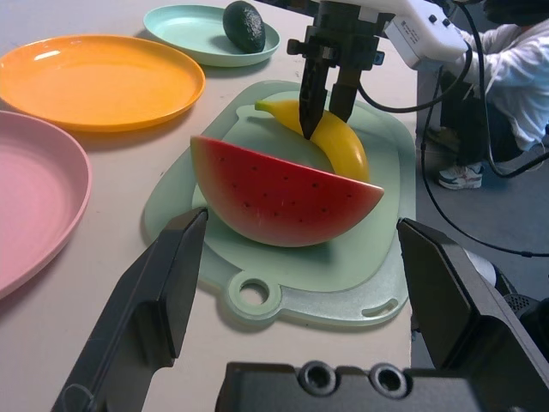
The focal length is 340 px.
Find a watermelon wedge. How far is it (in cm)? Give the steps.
Position in the image: (279, 202)
Edges: (196, 178), (354, 225)
Apparent span = sqrt((354 - 196)^2 + (225 - 178)^2) = 165 px
Real span: about 10.7 cm
Distance = focal length * real span / apparent span = 340 * 10.7 / 165 = 22.0 cm
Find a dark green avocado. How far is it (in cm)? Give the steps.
Position in the image: (243, 21)
Edges: (225, 34), (262, 21)
Apparent span = sqrt((262 - 225)^2 + (34 - 21)^2) = 39 px
Real span: about 5.6 cm
Distance = focal length * real span / apparent span = 340 * 5.6 / 39 = 48.8 cm
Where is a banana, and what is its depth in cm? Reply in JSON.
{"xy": [336, 139], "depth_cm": 32.4}
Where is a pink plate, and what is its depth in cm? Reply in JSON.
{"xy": [45, 165], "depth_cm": 25.7}
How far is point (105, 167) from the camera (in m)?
0.276
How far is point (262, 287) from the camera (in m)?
0.215
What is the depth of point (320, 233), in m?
0.226
